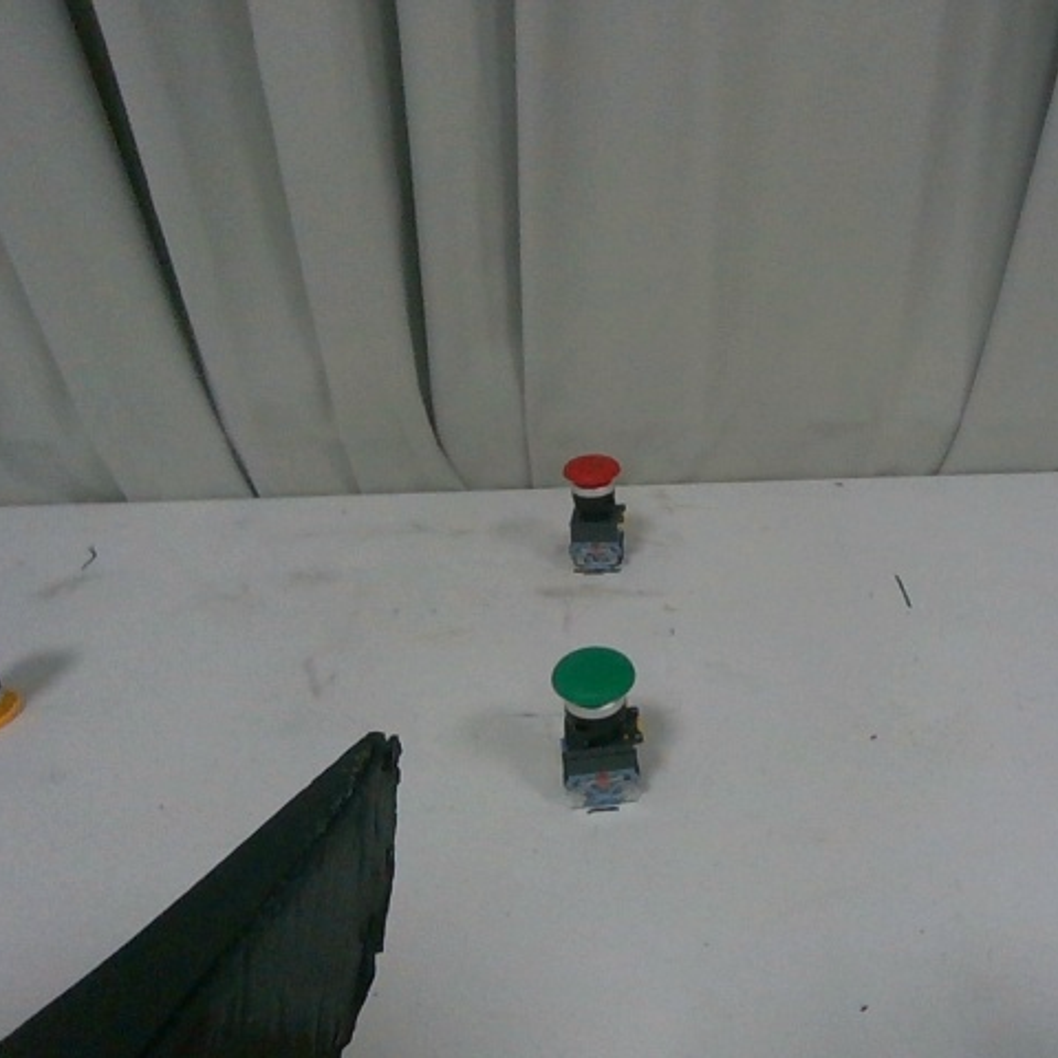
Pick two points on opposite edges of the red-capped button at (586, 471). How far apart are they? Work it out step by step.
Physical size ≈ 3.7 cm
Edge pixels: (563, 471), (618, 471)
Size in pixels = 618 - 563 = 55 px
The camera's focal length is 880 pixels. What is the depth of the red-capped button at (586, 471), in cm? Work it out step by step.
Distance from the camera = focal length · physical size / size in pixels = 880 · 3.7 / 55 = 59.2 cm
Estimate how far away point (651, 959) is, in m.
0.365
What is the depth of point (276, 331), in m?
0.637
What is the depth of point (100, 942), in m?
0.381
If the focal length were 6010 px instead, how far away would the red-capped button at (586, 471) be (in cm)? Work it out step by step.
Distance from the camera = focal length · physical size / size in pixels = 6010 · 3.7 / 55 = 404.3 cm
